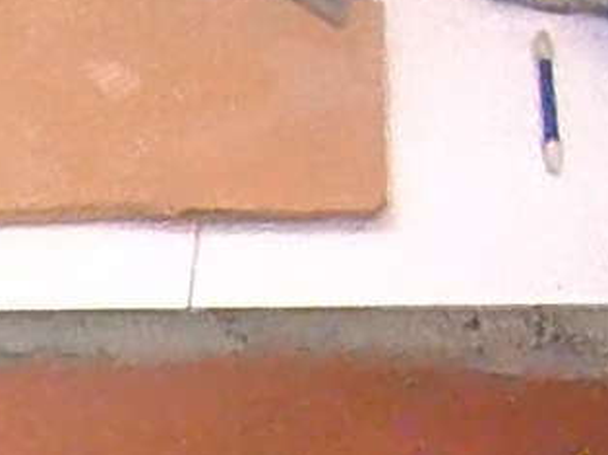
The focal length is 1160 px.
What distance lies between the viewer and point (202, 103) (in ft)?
2.479

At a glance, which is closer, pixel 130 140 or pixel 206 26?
pixel 130 140

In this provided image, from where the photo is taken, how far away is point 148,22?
0.831 meters

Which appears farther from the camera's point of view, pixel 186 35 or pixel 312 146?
pixel 186 35

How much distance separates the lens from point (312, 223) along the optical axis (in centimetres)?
68.6

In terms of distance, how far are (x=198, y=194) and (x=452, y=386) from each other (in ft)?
0.652

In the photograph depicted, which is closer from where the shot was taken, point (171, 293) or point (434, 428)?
point (171, 293)

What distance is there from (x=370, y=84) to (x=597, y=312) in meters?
0.201

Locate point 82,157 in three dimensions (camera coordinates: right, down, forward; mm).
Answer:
(-140, -44, 733)

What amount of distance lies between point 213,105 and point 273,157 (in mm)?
68

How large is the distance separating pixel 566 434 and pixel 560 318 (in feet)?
0.318

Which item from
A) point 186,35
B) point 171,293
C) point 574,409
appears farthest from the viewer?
point 186,35

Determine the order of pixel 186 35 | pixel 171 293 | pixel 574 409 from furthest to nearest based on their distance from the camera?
pixel 186 35
pixel 574 409
pixel 171 293

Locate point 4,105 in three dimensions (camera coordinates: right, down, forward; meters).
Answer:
(-0.196, -0.080, 0.765)

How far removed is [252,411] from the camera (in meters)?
0.740

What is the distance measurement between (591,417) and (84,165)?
35.9 cm

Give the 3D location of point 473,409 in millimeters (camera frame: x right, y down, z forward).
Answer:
(107, 115, 733)

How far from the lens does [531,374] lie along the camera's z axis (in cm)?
71.4

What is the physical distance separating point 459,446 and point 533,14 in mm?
307

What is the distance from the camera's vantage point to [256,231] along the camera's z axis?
0.701m

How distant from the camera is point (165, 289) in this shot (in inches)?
26.33

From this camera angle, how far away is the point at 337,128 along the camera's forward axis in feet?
2.338

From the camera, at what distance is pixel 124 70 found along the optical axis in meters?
0.789
